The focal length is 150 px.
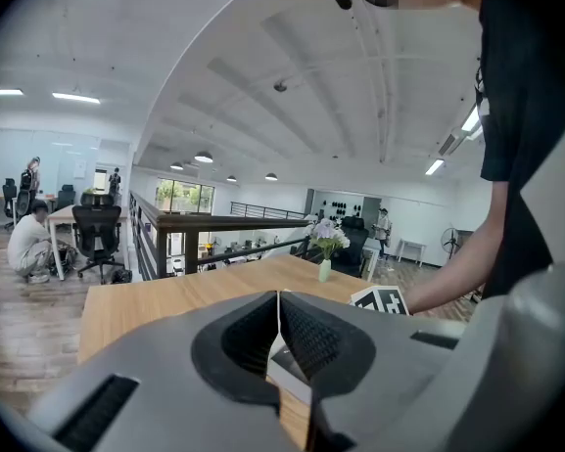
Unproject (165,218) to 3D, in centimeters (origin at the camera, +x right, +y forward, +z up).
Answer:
(-48.8, 52.2, 2.7)

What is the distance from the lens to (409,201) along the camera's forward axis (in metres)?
4.036

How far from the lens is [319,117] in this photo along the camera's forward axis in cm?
324.5

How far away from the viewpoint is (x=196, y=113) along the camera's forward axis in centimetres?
309.1

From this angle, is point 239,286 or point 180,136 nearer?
point 239,286

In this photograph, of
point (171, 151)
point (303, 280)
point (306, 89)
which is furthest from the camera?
point (171, 151)

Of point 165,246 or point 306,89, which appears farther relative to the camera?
point 306,89

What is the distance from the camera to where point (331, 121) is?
3.186 metres

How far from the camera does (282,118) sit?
3.519 m

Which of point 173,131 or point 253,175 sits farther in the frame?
point 253,175

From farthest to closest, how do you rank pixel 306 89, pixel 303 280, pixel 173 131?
pixel 173 131
pixel 306 89
pixel 303 280

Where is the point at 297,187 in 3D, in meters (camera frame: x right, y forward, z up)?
(0.604, 5.892, 1.582)

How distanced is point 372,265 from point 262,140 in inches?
194.46

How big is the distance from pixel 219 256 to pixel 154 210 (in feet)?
1.481

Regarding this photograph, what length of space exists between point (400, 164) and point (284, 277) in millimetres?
5974

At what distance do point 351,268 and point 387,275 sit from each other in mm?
1924

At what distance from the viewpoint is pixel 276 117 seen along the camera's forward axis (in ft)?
11.471

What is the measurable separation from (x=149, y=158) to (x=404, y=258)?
9.654 meters

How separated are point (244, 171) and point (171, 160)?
10.230 ft

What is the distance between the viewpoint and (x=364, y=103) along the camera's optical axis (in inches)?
91.98

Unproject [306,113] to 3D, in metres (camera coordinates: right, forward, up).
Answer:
(0.622, 3.210, 2.879)

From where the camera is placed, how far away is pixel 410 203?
13.281ft

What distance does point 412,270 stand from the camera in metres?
3.399
